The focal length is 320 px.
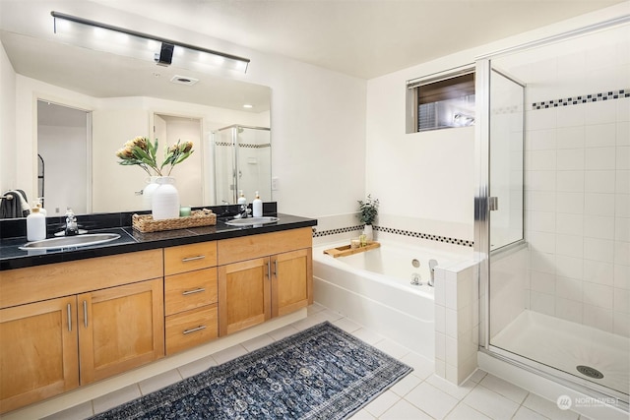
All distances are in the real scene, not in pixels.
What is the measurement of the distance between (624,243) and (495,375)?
123cm

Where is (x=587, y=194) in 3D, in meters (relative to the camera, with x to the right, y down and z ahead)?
(1.87, -0.11, 2.18)

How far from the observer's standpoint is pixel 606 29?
1.57m

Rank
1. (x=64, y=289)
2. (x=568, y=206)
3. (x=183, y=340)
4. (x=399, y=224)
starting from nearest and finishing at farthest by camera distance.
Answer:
(x=64, y=289)
(x=183, y=340)
(x=568, y=206)
(x=399, y=224)

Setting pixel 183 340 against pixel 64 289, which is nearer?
pixel 64 289

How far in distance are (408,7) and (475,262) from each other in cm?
172

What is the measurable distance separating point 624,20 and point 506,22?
3.00ft

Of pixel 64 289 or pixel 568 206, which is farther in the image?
pixel 568 206

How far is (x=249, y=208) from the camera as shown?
279 centimetres

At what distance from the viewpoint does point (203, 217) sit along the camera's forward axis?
2.19 meters

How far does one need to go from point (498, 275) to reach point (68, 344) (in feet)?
8.07

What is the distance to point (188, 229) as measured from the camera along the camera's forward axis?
2.09 metres

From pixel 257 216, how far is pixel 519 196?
203 cm

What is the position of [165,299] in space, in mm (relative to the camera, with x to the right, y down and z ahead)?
(-834, 501, 1775)

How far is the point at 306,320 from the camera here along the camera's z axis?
2.58 metres

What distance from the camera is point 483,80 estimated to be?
6.38ft

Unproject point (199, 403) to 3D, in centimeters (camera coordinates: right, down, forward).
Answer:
(-60, 101, 165)

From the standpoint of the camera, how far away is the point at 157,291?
1741mm

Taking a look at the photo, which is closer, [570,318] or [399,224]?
[570,318]

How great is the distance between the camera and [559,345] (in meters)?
2.03

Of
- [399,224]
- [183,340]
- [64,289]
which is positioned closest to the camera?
[64,289]

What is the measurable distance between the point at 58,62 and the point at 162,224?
1.17 metres

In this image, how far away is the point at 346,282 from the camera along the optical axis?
2621mm
